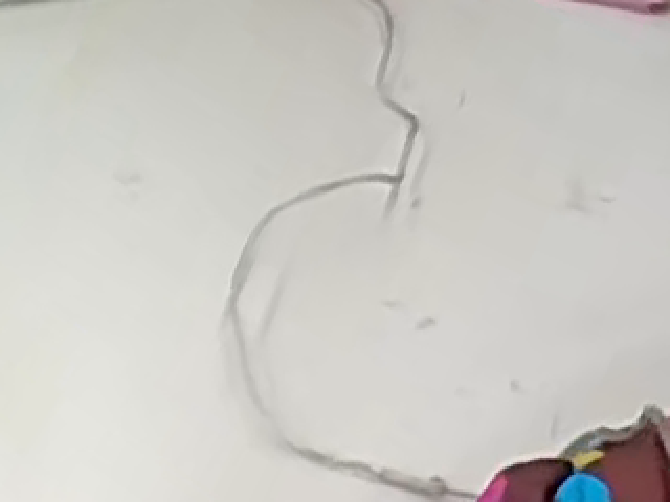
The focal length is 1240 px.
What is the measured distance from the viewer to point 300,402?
38.2 centimetres

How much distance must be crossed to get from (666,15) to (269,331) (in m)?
0.273

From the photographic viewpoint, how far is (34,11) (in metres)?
0.544

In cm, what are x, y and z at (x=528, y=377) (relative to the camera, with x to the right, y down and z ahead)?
(6.1, 4.0, 40.0)

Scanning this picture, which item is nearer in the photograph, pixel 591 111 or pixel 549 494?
pixel 549 494

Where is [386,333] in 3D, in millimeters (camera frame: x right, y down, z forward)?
(17, 27, 412)

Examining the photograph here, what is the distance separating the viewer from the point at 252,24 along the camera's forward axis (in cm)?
55.6

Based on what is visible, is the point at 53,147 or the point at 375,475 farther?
the point at 53,147

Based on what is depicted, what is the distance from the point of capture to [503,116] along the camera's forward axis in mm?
515

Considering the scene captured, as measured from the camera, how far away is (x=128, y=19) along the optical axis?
21.33 inches

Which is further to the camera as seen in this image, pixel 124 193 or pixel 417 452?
pixel 124 193

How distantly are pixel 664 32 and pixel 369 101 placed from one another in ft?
0.478

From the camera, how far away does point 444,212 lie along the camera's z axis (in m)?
0.460

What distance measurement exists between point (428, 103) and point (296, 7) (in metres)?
0.096

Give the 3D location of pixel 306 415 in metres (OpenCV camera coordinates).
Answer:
(-0.009, 0.050, 0.380)

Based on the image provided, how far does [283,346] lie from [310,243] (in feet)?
0.137

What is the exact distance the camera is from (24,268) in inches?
16.93

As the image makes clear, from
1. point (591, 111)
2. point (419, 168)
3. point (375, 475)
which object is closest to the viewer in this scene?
point (375, 475)

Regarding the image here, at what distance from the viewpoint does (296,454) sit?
0.374 meters

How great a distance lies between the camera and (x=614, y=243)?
0.455m

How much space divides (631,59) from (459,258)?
0.168 meters

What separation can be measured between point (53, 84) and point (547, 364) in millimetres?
228

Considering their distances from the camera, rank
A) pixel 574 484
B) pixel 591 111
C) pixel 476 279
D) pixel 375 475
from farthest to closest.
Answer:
1. pixel 591 111
2. pixel 476 279
3. pixel 375 475
4. pixel 574 484
